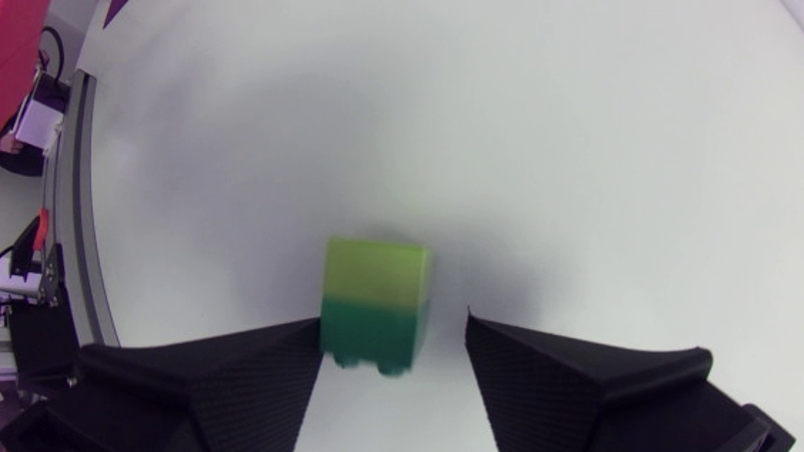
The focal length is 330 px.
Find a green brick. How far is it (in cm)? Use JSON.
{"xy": [374, 302], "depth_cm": 10.3}
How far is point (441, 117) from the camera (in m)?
0.14
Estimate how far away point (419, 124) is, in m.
0.14
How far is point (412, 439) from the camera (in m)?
0.12
